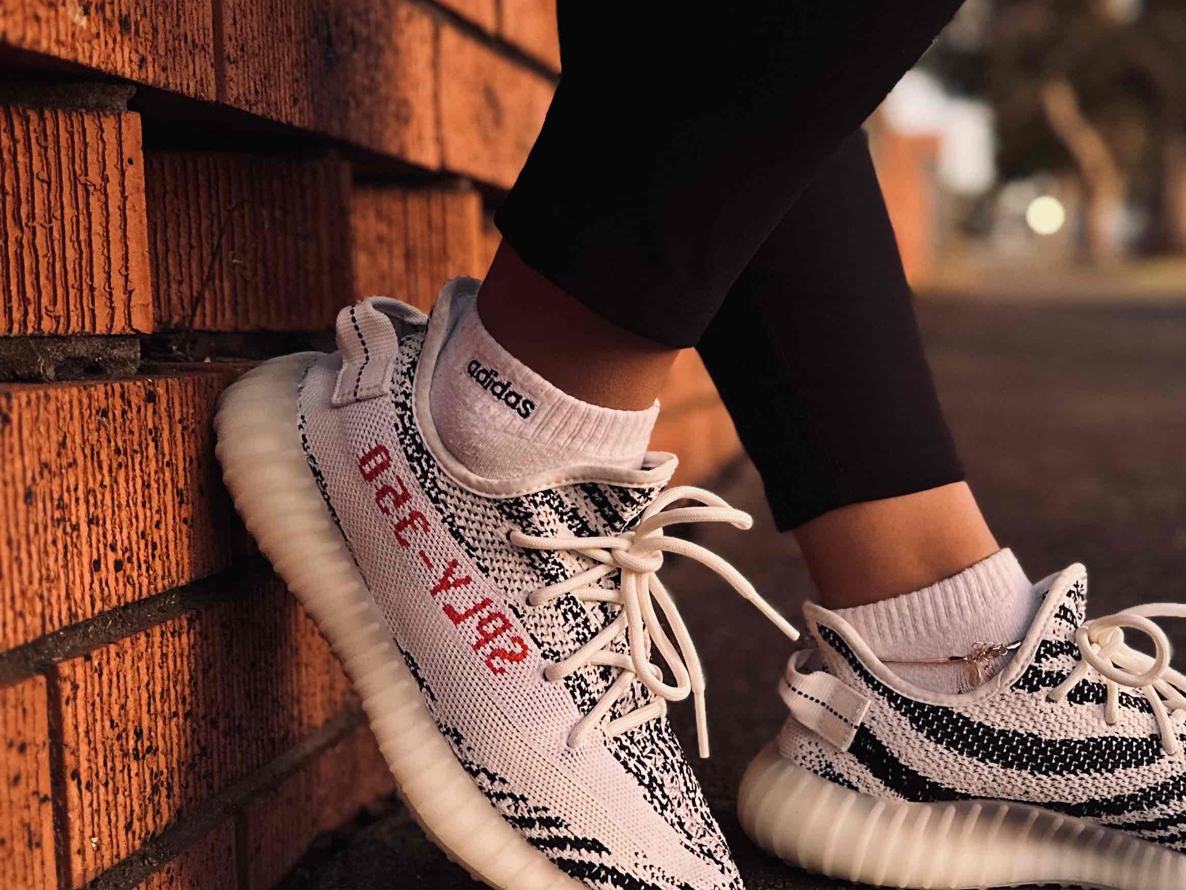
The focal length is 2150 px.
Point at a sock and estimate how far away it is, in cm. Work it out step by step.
Pixel: (522, 414)
Edge pixels: (434, 375), (639, 462)
Size in the image = √((639 - 434)² + (462 - 375)²) = 223 px
Actual size ≈ 8.3 cm
Distance = focal length × actual size / size in the image = 2150 × 8.3 / 223 = 80.0 cm
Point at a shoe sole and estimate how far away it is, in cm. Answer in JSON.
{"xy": [1021, 850], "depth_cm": 87.4}
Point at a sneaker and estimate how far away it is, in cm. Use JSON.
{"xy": [1065, 776], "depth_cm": 86.7}
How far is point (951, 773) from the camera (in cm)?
87.1
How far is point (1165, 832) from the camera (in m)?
0.857
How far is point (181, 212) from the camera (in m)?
0.835
